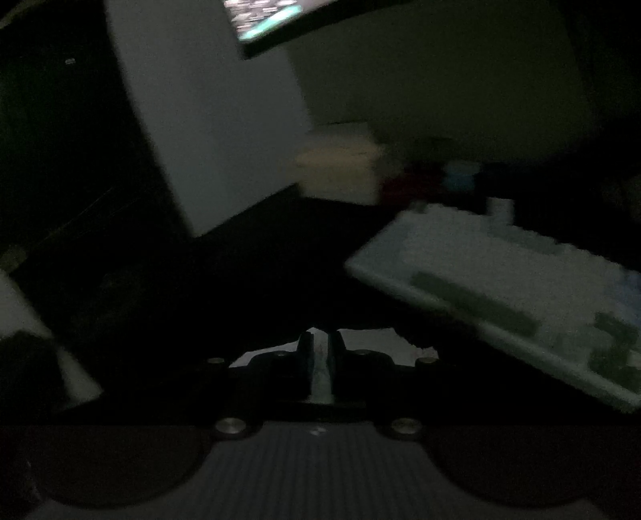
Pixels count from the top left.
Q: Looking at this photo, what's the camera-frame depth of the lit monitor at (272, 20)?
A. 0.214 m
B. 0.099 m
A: A
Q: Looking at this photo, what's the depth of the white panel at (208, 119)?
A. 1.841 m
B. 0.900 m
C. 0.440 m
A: B
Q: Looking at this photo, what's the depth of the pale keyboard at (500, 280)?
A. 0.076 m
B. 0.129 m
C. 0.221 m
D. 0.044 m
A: C
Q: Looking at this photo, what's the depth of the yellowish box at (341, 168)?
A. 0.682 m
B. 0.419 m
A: B
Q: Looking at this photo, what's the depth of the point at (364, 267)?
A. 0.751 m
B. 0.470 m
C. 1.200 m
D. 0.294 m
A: D
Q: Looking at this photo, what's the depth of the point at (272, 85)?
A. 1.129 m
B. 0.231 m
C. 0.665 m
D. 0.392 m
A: C
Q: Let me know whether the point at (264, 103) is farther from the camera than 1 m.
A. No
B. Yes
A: A
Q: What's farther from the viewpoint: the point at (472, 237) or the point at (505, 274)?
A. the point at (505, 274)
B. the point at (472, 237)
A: B
